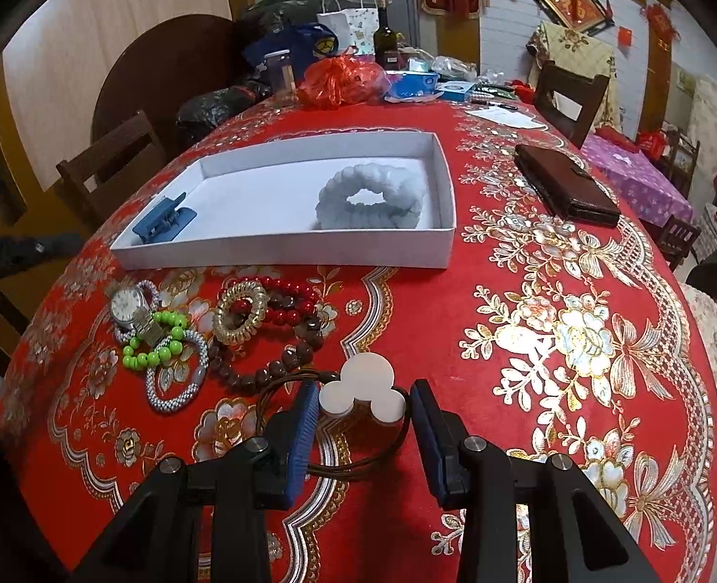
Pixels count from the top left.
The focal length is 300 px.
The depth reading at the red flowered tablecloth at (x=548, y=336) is 154 mm.
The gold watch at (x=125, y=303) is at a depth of 190 mm.
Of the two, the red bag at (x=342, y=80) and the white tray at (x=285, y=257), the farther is the red bag.
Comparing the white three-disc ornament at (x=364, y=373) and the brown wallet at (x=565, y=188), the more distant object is the brown wallet.
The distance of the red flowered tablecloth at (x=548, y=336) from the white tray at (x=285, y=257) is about 187 mm.
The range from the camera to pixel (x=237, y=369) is 163 mm.
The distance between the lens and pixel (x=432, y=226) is 231 mm.
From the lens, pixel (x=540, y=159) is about 290 mm away.
